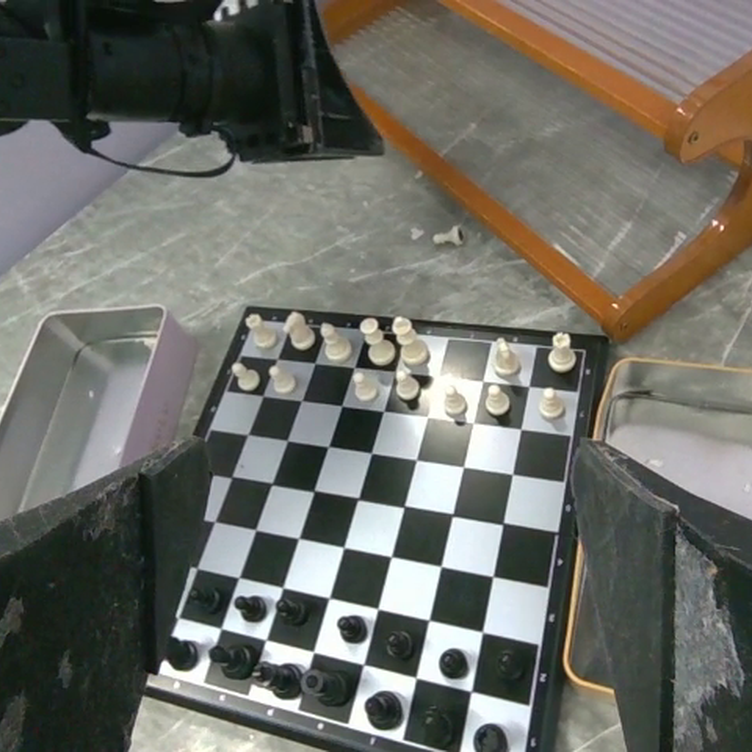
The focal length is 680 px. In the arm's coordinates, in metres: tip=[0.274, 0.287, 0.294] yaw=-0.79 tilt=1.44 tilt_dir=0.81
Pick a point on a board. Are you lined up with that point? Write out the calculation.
Board: pixel (390, 509)
Spot straight below the gripper: (505, 665)
Gap right in the picture: about -0.067 m
Gap up in the picture: about 0.096 m
Picture right, in the arm's axes = (cos(yaw), sin(yaw)) = (cos(-0.79), sin(-0.79)) = (0.704, -0.710)
Picture up, in the arm's axes = (-sin(yaw), cos(yaw)) = (0.710, 0.704)
Move = gap right * picture right + gap up * picture up = -0.067 * (0.704, -0.710) + 0.096 * (0.710, 0.704) = (0.021, 0.115) m
New position = tip + move = (0.274, 0.287) + (0.021, 0.115) = (0.295, 0.402) m
Length of the move = sqrt(0.021^2 + 0.115^2) = 0.117 m
Lined up (within 0.02 m)? 0.117 >= 0.02, so no
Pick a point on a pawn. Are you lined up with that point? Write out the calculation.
Pawn: pixel (552, 406)
Spot straight below the gripper: (505, 665)
Gap right in the picture: about 0.041 m
Gap up in the picture: about 0.154 m
Picture right, in the arm's axes = (cos(yaw), sin(yaw)) = (cos(-0.79), sin(-0.79)) = (0.704, -0.710)
Picture up, in the arm's axes = (-sin(yaw), cos(yaw)) = (0.710, 0.704)
Move = gap right * picture right + gap up * picture up = 0.041 * (0.704, -0.710) + 0.154 * (0.710, 0.704) = (0.138, 0.079) m
New position = tip + move = (0.274, 0.287) + (0.138, 0.079) = (0.412, 0.366) m
Length of the move = sqrt(0.138^2 + 0.079^2) = 0.159 m
Lined up (within 0.02 m)? 0.159 >= 0.02, so no
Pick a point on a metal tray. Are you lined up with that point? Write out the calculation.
Metal tray: pixel (723, 426)
Spot straight below the gripper: (505, 665)
Gap right in the picture: about 0.144 m
Gap up in the picture: about 0.136 m
Picture right, in the arm's axes = (cos(yaw), sin(yaw)) = (cos(-0.79), sin(-0.79)) = (0.704, -0.710)
Picture up, in the arm's axes = (-sin(yaw), cos(yaw)) = (0.710, 0.704)
Move = gap right * picture right + gap up * picture up = 0.144 * (0.704, -0.710) + 0.136 * (0.710, 0.704) = (0.198, -0.006) m
New position = tip + move = (0.274, 0.287) + (0.198, -0.006) = (0.472, 0.281) m
Length of the move = sqrt(0.198^2 + (-0.006)^2) = 0.198 m
Lined up (within 0.02 m)? 0.198 >= 0.02, so no
